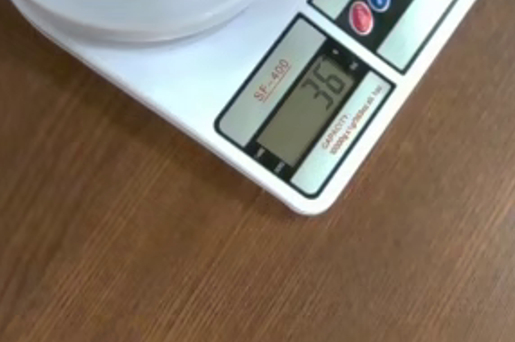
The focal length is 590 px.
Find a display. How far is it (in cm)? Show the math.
Position in the image: (319, 94)
Edge pixels: (275, 154), (339, 67)
Size in pixels = sqrt((339 - 275)**2 + (154 - 67)**2) = 108 px
Actual size ~ 5.0 cm
Distance from the camera = focal length * actual size / size in pixels = 590 * 5.0 / 108 = 27.3 cm
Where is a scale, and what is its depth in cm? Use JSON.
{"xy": [271, 35], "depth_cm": 26.3}
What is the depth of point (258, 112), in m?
0.259
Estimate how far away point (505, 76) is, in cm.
29.2
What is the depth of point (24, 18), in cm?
28.2
